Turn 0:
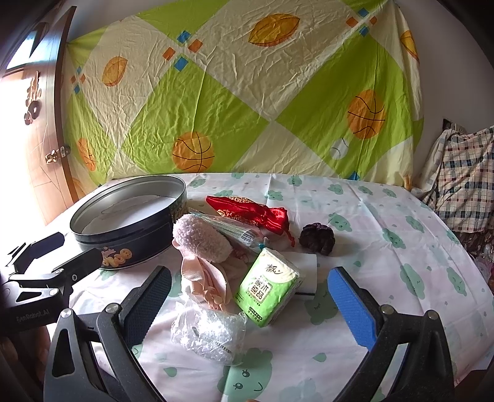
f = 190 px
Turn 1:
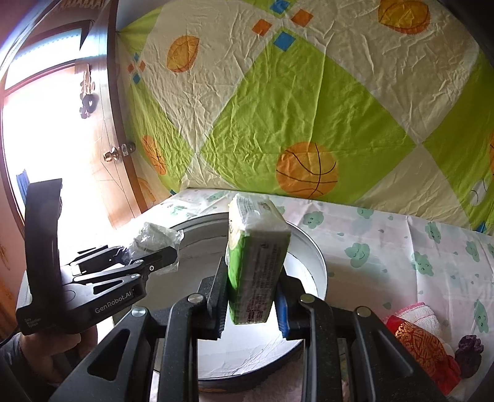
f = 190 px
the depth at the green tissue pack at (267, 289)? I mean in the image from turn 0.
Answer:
6.7 inches
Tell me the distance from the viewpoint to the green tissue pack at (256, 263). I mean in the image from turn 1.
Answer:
3.3 inches
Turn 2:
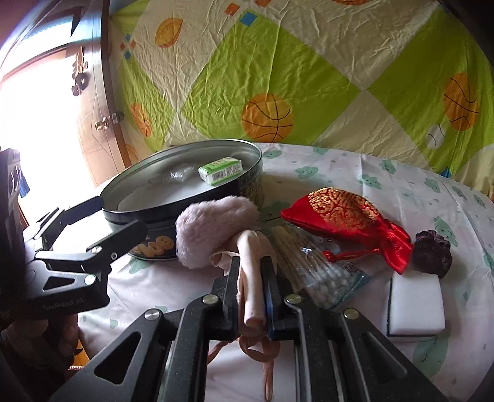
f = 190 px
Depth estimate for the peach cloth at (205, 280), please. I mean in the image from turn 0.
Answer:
7.5 inches
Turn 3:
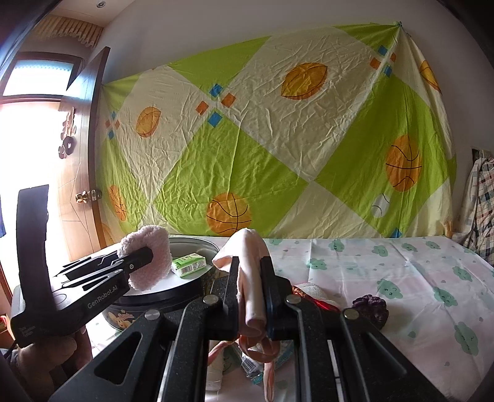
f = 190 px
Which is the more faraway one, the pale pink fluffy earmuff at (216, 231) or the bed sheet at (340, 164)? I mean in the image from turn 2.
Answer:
the bed sheet
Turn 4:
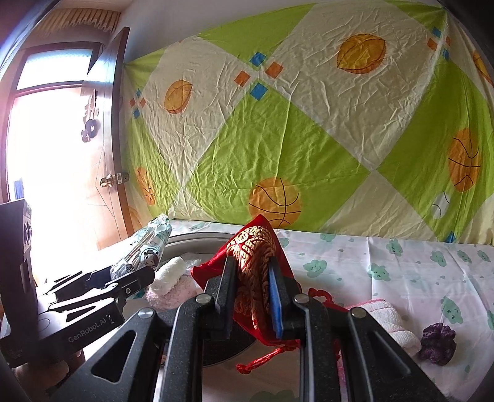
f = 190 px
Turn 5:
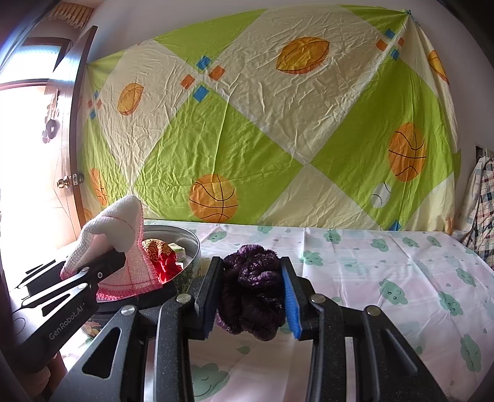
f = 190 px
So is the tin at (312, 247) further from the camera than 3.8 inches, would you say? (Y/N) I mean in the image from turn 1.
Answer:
Y
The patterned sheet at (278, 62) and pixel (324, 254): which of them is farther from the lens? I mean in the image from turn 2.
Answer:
the patterned sheet at (278, 62)
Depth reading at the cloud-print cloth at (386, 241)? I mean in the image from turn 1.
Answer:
10.9 inches
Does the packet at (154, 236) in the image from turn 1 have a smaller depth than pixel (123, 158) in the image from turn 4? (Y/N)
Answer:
Y
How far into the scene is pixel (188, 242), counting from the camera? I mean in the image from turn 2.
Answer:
5.6 inches
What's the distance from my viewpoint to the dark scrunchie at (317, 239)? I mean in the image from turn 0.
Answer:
10.2 inches
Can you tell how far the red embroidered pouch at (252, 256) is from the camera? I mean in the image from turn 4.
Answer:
4.3 inches
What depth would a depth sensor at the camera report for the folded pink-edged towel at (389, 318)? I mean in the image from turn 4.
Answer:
5.8 inches
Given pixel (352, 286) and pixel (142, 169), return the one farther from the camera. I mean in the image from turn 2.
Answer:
pixel (142, 169)
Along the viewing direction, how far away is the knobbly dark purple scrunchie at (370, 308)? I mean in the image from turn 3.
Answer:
7.1 inches
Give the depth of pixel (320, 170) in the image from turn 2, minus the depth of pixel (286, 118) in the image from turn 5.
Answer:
-2.1 inches
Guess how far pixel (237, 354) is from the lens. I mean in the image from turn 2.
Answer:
4.3 inches
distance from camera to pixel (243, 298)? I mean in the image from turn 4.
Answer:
4.1 inches
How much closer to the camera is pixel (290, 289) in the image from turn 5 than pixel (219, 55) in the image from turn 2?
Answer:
11.5 inches
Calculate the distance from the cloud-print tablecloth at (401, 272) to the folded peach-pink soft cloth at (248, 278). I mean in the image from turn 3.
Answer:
14.1 inches
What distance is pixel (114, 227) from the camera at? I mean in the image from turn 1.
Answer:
48.0 inches
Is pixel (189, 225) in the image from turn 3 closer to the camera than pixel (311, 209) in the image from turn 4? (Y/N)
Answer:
N
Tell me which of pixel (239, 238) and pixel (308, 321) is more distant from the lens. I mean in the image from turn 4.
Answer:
pixel (239, 238)
